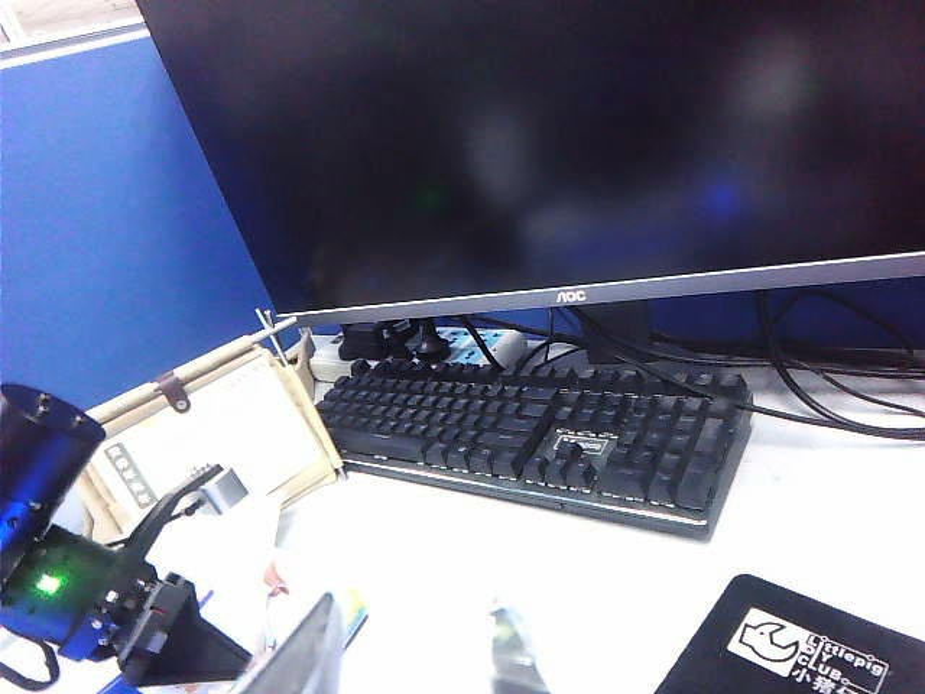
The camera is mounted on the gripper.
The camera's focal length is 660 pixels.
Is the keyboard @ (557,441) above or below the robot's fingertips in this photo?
Above

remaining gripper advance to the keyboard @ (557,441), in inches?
13.7 inches

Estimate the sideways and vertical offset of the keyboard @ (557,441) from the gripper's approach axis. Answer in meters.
Right: 0.071 meters, down: 0.259 meters

